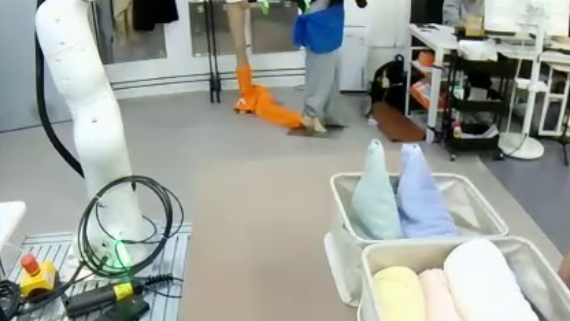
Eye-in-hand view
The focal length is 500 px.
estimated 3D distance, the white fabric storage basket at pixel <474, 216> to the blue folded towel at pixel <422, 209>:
0.157 m.
